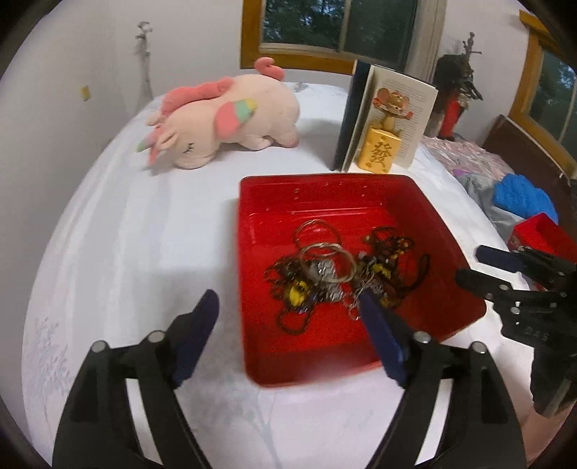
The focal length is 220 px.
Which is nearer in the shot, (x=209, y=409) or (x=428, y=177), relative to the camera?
(x=209, y=409)

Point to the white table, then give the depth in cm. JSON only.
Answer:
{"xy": [144, 235], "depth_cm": 27.8}

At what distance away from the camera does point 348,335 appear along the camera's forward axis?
213mm

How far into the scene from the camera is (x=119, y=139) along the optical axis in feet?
1.627

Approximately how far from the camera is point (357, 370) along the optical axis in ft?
0.450

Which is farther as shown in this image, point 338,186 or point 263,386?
point 338,186

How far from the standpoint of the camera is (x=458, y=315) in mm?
199

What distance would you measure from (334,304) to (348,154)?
26.1 cm

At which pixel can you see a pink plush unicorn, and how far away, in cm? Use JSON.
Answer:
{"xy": [224, 123], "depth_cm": 30.9}

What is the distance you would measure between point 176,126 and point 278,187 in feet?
0.661

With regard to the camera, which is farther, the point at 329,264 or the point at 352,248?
the point at 352,248

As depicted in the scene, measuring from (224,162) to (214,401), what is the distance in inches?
15.15

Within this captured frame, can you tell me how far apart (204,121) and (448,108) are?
93.70 inches

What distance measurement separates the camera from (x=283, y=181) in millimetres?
275

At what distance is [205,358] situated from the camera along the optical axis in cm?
18.7

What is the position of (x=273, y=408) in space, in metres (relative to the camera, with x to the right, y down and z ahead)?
(-0.015, 0.159, 0.162)

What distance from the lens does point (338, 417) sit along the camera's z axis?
0.156m

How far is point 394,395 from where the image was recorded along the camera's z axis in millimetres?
167

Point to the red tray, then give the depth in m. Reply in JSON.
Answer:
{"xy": [325, 191], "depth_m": 0.300}

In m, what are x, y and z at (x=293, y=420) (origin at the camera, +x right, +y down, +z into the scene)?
(0.004, 0.170, 0.154)
